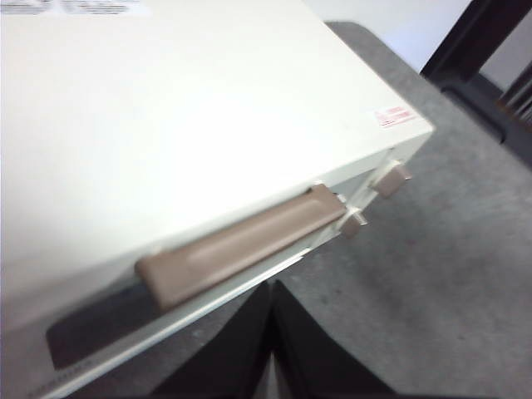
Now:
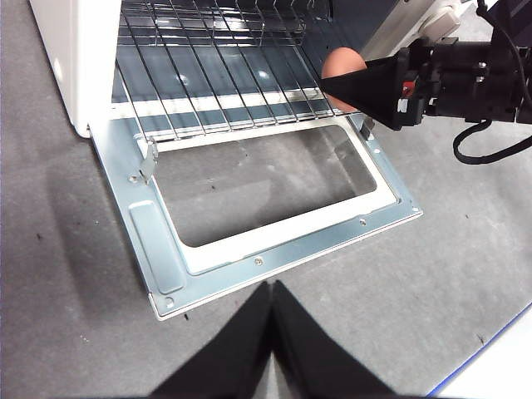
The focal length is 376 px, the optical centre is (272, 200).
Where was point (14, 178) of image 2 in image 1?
out of view
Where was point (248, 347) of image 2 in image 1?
on the gripper
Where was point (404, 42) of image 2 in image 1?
[355, 200]
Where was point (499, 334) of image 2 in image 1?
out of view
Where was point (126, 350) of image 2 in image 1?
out of view
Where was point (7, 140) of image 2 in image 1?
out of view
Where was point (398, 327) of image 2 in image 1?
out of view
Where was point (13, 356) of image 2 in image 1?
out of view
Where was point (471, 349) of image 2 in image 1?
out of view
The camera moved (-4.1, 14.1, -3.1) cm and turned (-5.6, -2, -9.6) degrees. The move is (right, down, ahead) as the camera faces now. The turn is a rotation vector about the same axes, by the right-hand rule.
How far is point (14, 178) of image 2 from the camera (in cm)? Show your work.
Match in image 1: out of view, so can't triangulate
Estimated depth ≈ 29.3 cm
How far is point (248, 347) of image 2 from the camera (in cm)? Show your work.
Match in image 1: it moves with the camera, so can't triangulate
Estimated depth ≈ 8.2 cm
